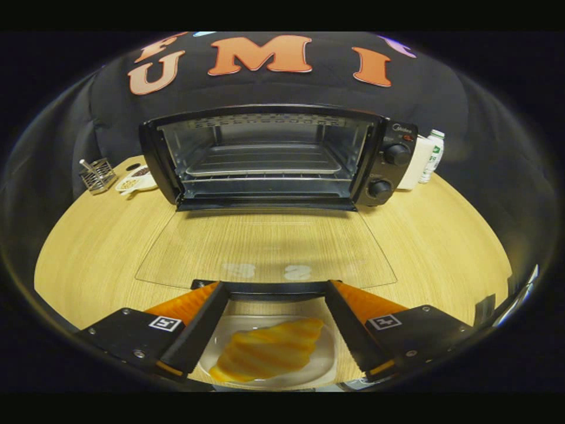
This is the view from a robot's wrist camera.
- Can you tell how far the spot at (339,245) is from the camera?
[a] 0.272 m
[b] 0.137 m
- a
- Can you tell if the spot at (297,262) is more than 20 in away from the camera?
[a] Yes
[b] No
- b
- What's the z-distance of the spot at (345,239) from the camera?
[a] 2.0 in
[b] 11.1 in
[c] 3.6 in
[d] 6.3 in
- b
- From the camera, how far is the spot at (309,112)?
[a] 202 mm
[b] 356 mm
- a
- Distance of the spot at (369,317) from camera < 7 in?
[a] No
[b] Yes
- b
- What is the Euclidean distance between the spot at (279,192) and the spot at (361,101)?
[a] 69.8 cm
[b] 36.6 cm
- a
